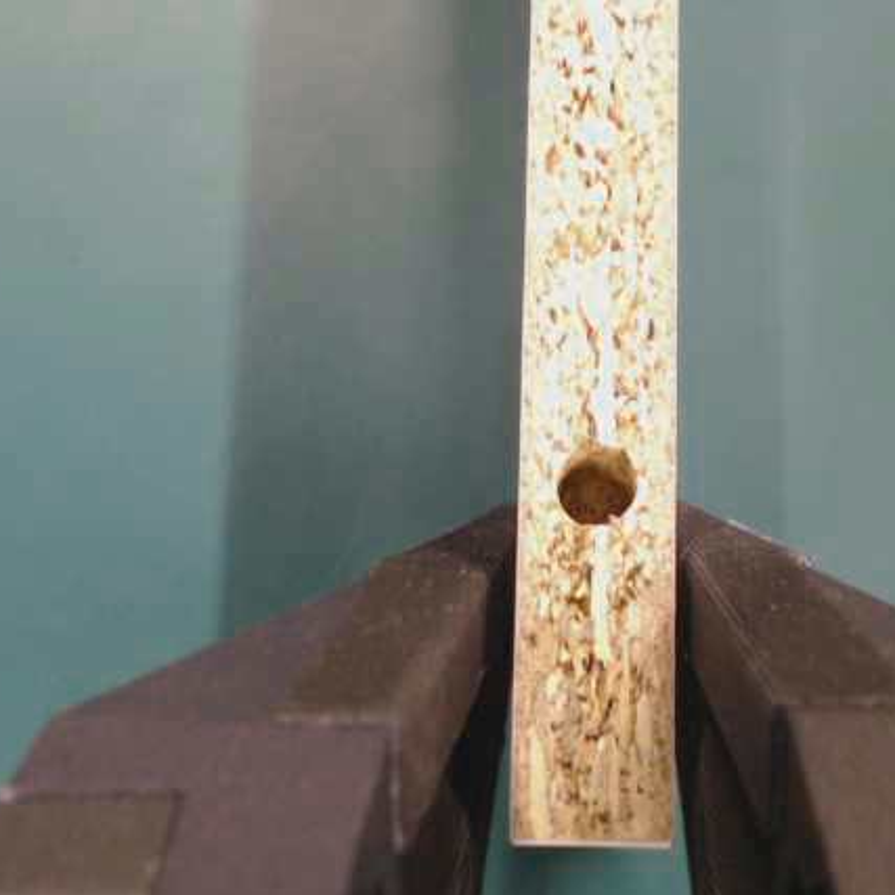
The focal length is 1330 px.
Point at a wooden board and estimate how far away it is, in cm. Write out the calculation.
Location: (596, 592)
Edge pixels: (520, 422), (675, 423)
Span in pixels = √((675 - 520)² + (423 - 422)²) = 155 px
Actual span ≈ 1.8 cm
Distance = focal length × actual span / span in pixels = 1330 × 1.8 / 155 = 15.4 cm
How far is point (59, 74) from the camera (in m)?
0.189
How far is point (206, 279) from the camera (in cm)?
18.5
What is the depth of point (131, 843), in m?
0.073
